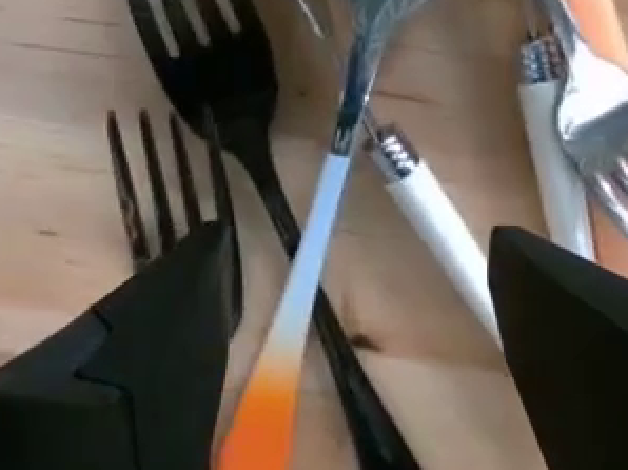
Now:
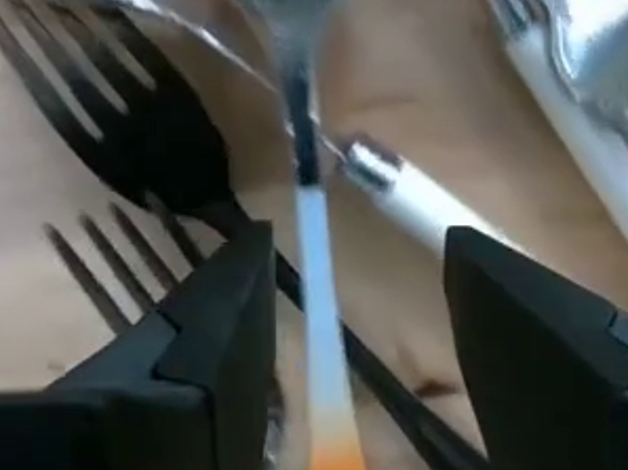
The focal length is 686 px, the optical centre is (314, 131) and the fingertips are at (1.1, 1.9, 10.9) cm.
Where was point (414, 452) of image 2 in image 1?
[335, 393]
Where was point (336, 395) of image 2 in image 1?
[294, 327]
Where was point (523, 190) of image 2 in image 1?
[494, 206]
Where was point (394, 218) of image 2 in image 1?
[398, 200]
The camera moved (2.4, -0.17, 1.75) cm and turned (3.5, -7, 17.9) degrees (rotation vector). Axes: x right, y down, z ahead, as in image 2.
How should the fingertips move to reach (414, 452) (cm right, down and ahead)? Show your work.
In image 1: (335, 393)
Lens distortion: small
With the camera's turn undone = (335, 393) rotated by (-3.5, 7, -17.9) degrees = (510, 414)
Parallax in x = 510 - 414 = 96 px
Pixels from centre = 510 - 314 = 196 px
Depth = (focal length * move right - pixels from centre * move ahead) / parallax = (686 * 2.4 - 196 * 1.75) / 96 = (1646.4 - 343) / 96 = 1303.4 / 96 = 13.6 cm
Right of the camera = (x - centre x) * depth / focal length = (414 - 314) * 13.6 / 686 = 2.0 cm
Down from the camera = (y - centre y) * depth / focal length = (452 - 131) * 13.6 / 686 = 6.4 cm
Offset = (right, down, depth) - fingertips = (2.0, 6.4, 13.6) - (1.1, 1.9, 10.9) = (0.9, 4.5, 2.7) cm
Would closing now pinch that exact spot? no
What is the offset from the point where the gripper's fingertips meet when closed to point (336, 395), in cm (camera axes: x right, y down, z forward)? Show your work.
In image 1: (294, 327)
Lens distortion: small
With the camera's turn undone = (294, 327) rotated by (-3.5, 7, -17.9) degrees = (447, 358)
Parallax in x = 447 - 336 = 111 px
Pixels from centre = 447 - 314 = 133 px
Depth = (focal length * move right - pixels from centre * move ahead) / parallax = (686 * 2.4 - 133 * 1.75) / 111 = (1646.4 - 232.75) / 111 = 1413.65 / 111 = 12.7 cm
Right of the camera = (x - centre x) * depth / focal length = (336 - 314) * 12.7 / 686 = 0.4 cm
Down from the camera = (y - centre y) * depth / focal length = (395 - 131) * 12.7 / 686 = 4.9 cm
Offset = (right, down, depth) - fingertips = (0.4, 4.9, 12.7) - (1.1, 1.9, 10.9) = (-0.7, 3.0, 1.8) cm
Would closing now pinch that exact spot? no
